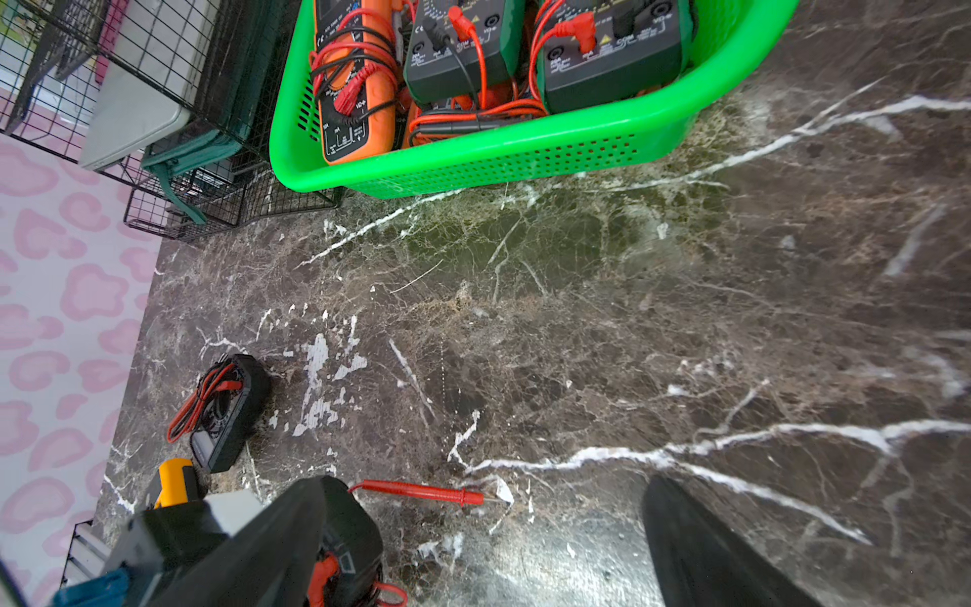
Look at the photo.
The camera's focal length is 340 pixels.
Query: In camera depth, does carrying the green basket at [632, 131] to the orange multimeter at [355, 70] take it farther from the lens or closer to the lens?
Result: Farther.
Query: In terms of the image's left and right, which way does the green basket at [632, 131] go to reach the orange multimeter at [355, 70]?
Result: Left.
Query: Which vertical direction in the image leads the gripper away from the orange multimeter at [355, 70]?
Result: Down.
